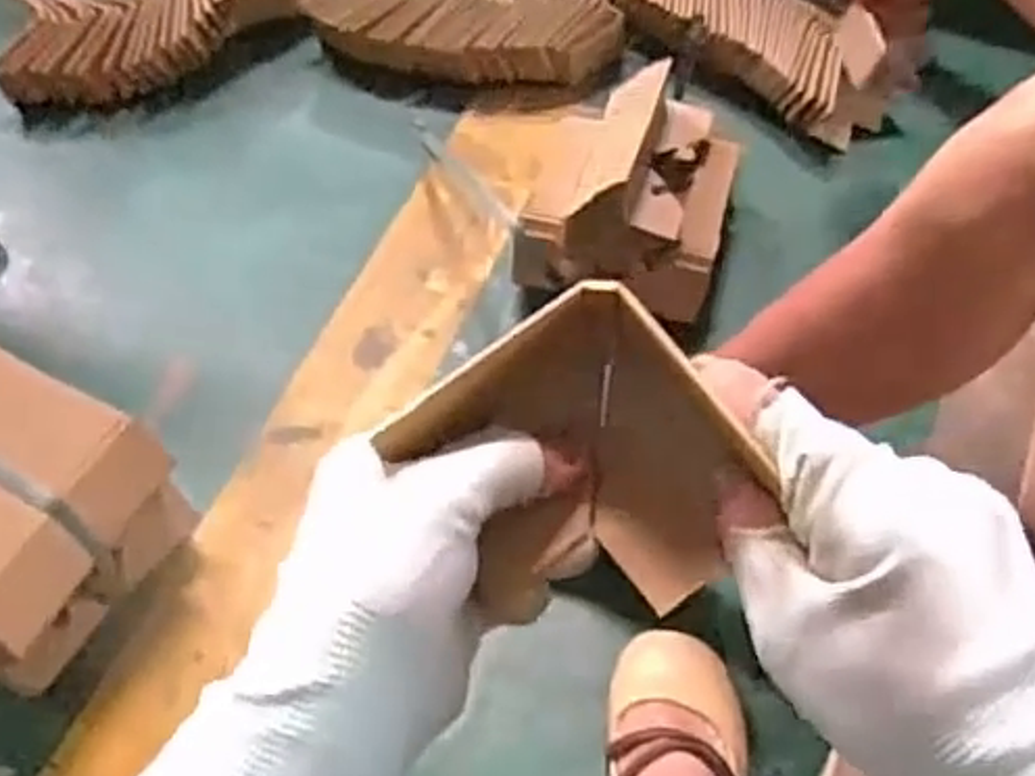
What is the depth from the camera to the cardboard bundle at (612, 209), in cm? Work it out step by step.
Opposite edges: (667, 58), (622, 282)
Real size across the line of sight ~ 19.9 cm
Size in pixels = sqrt((667 - 622)**2 + (282 - 58)**2) = 228 px
Focal length ~ 1180 px
Distance = focal length * real size / size in pixels = 1180 * 19.9 / 228 = 103.0 cm
